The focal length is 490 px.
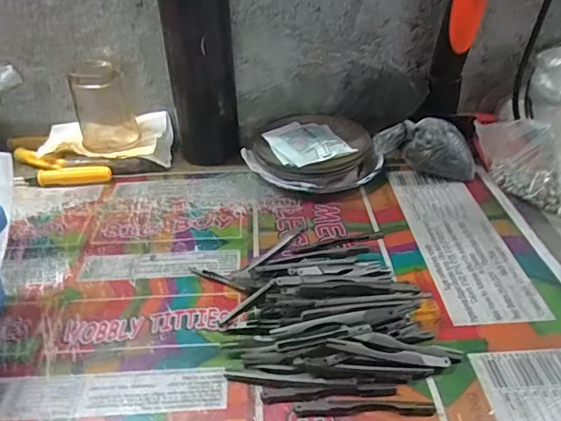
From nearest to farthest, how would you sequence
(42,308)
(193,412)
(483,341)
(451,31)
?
(193,412)
(483,341)
(42,308)
(451,31)

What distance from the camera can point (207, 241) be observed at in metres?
0.409

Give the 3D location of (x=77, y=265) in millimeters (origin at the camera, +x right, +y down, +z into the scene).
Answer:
(-162, 44, 388)

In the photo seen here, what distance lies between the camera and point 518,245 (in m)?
0.401

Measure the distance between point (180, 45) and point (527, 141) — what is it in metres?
0.335

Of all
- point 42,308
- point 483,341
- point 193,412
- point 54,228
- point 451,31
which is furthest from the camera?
point 451,31

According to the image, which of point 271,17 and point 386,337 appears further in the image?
point 271,17

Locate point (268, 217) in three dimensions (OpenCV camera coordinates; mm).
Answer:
(-11, 6, 439)

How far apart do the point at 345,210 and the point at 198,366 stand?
8.06 inches

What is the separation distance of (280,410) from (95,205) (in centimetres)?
27.7

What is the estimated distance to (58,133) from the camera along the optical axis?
20.81 inches

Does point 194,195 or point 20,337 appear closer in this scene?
point 20,337

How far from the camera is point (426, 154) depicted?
46.7cm

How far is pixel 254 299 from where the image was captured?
331 mm

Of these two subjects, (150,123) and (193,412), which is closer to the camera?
(193,412)

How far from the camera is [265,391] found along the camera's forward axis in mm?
288

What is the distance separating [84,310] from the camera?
348 mm

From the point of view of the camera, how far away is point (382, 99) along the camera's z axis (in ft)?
1.664

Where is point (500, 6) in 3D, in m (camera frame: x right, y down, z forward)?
(0.232, -0.215, 0.512)

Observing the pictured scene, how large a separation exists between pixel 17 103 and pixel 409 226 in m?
0.436

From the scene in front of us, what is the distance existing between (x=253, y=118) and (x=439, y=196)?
0.233 meters

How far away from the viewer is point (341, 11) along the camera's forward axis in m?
0.509

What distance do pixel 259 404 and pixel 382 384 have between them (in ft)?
0.242
